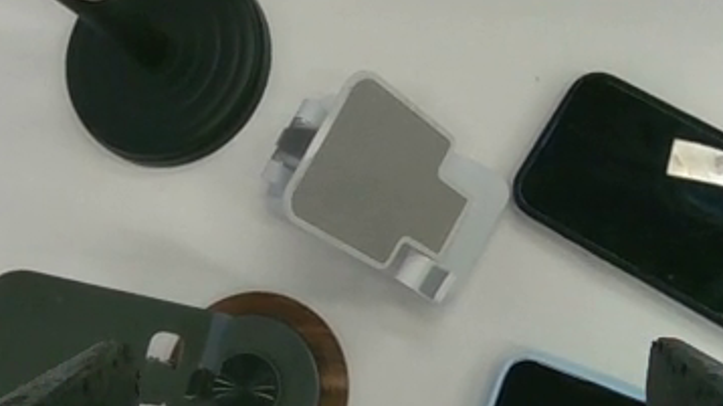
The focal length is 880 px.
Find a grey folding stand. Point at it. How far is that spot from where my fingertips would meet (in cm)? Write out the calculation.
Where the fingertips would meet: at (388, 360), depth: about 14.9 cm
Grey folding stand: at (376, 188), depth: about 35.3 cm
Ahead = object depth - fingertip depth = 35.3 - 14.9 = 20.4 cm
Right of the fingertips: about -0.7 cm
Down from the fingertips: about -4.4 cm
Total distance = sqrt(ahead^2 + right^2 + down^2) = sqrt(20.4^2 + (-0.7)^2 + (-4.4)^2) = 20.9 cm
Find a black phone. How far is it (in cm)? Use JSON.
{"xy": [691, 209], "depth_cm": 38.8}
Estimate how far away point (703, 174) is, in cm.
38.9
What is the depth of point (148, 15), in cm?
45.1
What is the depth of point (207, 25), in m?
0.446
